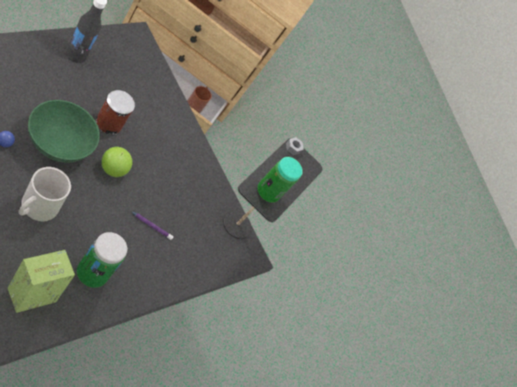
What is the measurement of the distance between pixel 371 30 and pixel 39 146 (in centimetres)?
246.4

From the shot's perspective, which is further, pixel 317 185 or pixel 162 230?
pixel 317 185

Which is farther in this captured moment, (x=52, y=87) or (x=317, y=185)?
(x=317, y=185)

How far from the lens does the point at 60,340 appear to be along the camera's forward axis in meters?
1.716

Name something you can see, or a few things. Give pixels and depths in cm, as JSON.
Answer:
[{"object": "nut", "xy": [297, 145], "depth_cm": 198.9}, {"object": "pen", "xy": [153, 225], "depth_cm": 197.3}]

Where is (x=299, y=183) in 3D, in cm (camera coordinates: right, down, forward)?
(10.4, -2.6, 193.6)

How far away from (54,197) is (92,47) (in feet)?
1.724

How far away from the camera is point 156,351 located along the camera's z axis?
2.481m

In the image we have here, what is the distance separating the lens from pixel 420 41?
13.430 feet

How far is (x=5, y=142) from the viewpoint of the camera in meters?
1.867

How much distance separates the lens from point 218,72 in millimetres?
2935

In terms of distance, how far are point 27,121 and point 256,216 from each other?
119.0cm

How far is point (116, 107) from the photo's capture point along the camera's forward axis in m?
1.980

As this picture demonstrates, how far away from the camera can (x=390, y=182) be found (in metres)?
3.424

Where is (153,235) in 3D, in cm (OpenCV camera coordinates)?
(-27.1, 11.0, 197.1)

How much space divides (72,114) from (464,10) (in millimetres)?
2488

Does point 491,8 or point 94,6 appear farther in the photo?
point 491,8

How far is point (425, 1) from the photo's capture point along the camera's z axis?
4.054 metres
